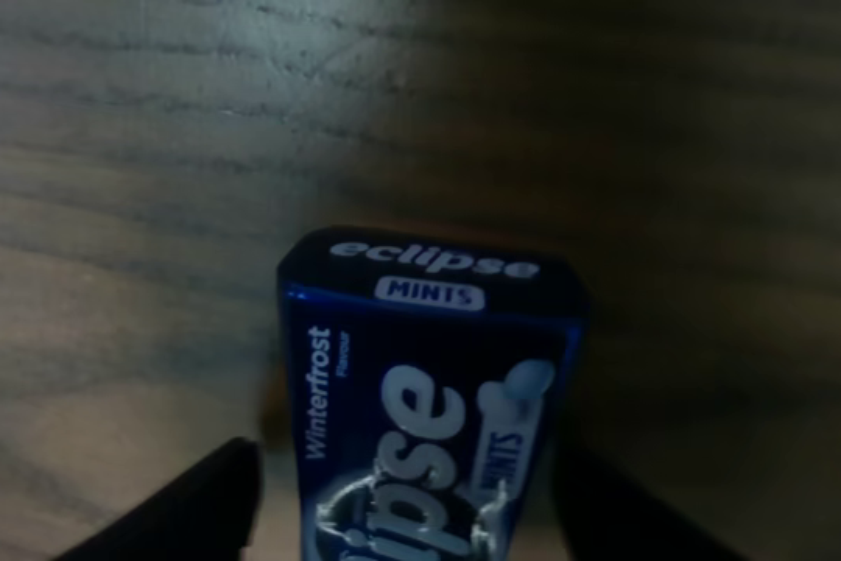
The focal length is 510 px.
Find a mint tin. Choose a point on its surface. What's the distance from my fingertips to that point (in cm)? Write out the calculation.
Where the fingertips would meet: pixel (414, 442), depth ≈ 9.9 cm
Mint tin: pixel (432, 388), depth ≈ 6.9 cm
Forward = object depth - fingertip depth = 6.9 - 9.9 = -3.0 cm
Right of the fingertips ≈ 0.2 cm
Down from the fingertips ≈ -1.6 cm
Total distance = √(forward² + right² + down²) = √((-3.0)² + 0.2² + (-1.6)²) = 3.4 cm
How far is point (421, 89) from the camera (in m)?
0.07
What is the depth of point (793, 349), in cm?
8.3
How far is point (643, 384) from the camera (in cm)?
8.8
